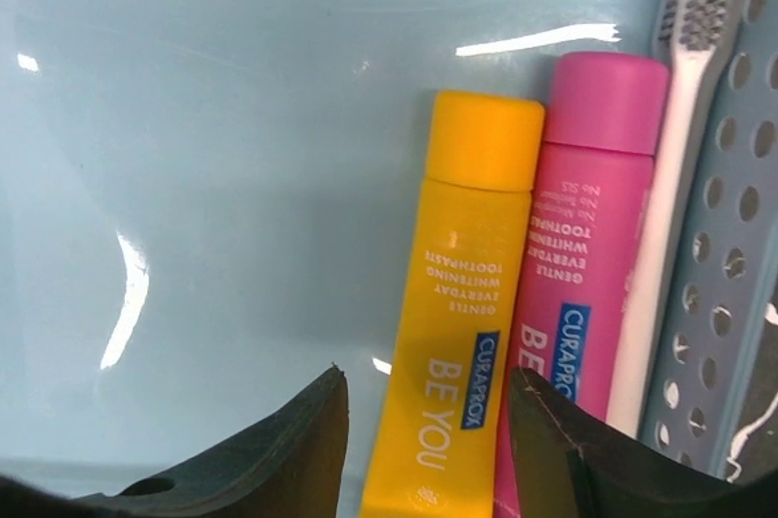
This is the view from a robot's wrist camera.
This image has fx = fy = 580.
### Give the depth of the yellow-orange toothpaste at pixel (457, 310) relative to the camera.
15.3 cm

### Align with the light-blue basket at pixel (138, 177): left or right?
Left

### my fingertips and the magenta-pink toothpaste at pixel (583, 243): how far apart?
5.2 cm

### Which direction and how far sideways to align the fingertips with the yellow-orange toothpaste at pixel (457, 310)?
Right by 0.8 cm

### The light-blue basket at pixel (138, 177) — how far ahead of the fingertips along the approach axis?
5.6 cm

